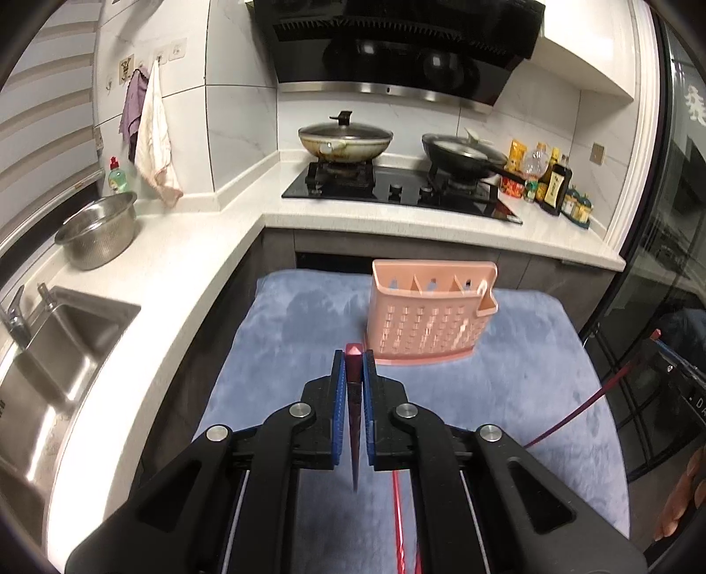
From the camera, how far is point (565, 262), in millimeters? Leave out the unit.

699

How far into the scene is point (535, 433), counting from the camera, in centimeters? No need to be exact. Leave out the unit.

30

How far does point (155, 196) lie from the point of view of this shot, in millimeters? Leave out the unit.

633

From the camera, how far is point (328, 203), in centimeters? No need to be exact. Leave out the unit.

72

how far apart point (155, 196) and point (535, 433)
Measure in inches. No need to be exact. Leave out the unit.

42

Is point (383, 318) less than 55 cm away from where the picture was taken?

Yes.

